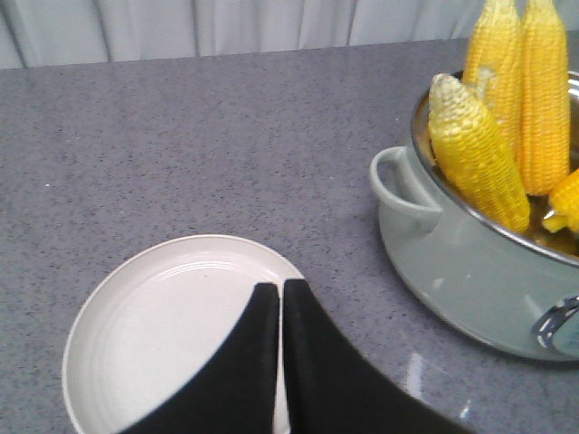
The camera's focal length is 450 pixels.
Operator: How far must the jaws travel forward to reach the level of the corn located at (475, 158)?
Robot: 18.4 cm.
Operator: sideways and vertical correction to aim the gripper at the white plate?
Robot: Left 10.2 cm, down 15.8 cm.
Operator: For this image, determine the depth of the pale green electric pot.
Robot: 30.7 cm.
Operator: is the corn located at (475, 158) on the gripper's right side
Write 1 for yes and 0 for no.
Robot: 1
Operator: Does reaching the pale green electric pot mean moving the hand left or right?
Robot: Right.
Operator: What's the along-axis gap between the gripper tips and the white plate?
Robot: 20.2 cm.
